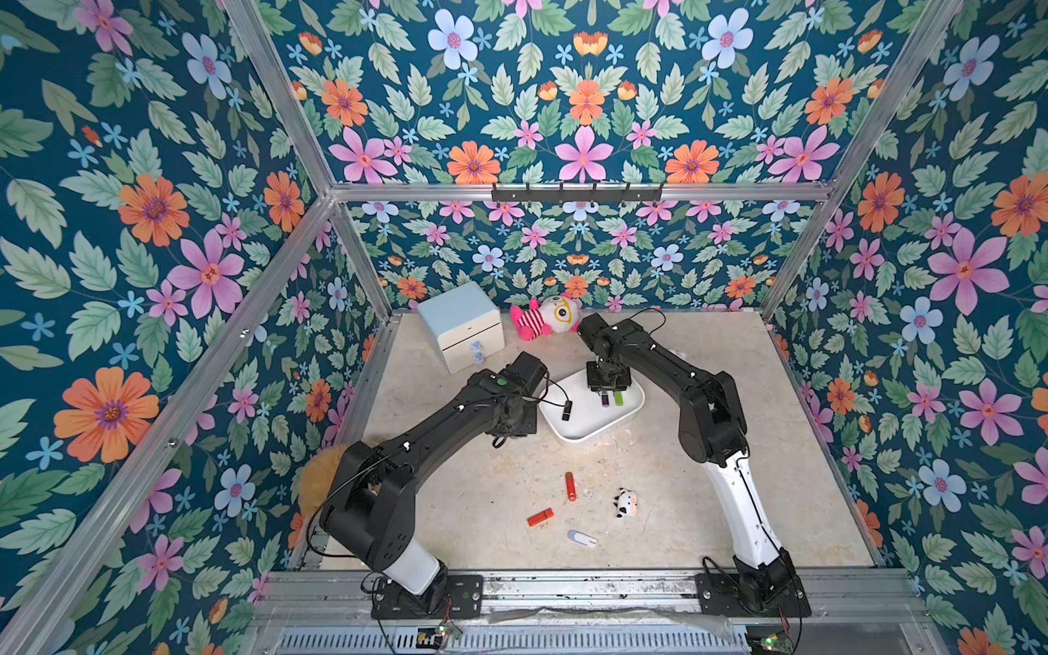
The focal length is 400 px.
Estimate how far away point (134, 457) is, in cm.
52.1
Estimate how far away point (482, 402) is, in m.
0.584
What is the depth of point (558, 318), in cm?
111.8
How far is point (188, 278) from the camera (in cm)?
61.6
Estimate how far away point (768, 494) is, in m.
0.878
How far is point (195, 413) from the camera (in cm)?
58.4
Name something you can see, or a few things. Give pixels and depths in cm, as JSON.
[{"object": "red rounded usb drive", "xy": [569, 476], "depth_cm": 90.1}, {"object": "red rectangular usb drive", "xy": [546, 514], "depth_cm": 84.8}, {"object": "white blue usb drive", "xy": [573, 534], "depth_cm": 82.3}, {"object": "small cow plush toy", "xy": [625, 501], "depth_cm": 84.6}, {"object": "black hook rail", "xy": [591, 194], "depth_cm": 94.2}]
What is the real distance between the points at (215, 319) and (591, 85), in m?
0.803
